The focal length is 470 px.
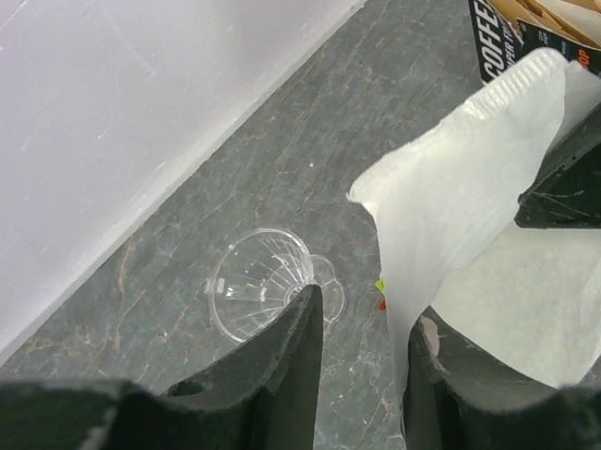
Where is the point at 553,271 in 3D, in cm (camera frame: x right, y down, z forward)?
(8.4, 1.6, 14.7)

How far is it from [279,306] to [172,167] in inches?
10.30

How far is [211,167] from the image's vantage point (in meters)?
0.610

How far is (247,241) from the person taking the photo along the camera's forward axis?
1.447ft

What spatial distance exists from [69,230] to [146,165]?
0.415 ft

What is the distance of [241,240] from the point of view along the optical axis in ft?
1.449

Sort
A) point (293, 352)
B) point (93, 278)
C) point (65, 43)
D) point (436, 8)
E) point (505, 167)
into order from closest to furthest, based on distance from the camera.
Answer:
point (293, 352), point (505, 167), point (65, 43), point (436, 8), point (93, 278)

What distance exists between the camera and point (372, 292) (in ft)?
1.473

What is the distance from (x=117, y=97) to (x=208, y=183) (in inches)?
5.34

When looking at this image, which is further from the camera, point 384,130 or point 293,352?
point 384,130

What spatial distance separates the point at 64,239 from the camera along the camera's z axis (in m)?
0.631

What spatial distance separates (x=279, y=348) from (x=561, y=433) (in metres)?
0.069

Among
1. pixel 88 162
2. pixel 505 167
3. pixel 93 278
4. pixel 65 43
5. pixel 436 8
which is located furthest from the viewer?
pixel 93 278

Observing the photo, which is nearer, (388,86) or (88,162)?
(388,86)

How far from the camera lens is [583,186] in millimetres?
118

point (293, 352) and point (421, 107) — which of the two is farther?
point (421, 107)

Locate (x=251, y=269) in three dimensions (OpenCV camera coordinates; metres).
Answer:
(-0.045, 0.043, 0.457)

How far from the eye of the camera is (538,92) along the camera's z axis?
0.108m

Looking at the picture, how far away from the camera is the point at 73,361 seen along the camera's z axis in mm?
614

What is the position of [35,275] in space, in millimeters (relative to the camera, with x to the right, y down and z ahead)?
(-333, 65, 645)

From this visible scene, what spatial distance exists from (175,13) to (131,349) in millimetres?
375

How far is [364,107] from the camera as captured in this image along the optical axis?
1.722 feet

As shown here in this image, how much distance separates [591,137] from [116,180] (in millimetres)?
584
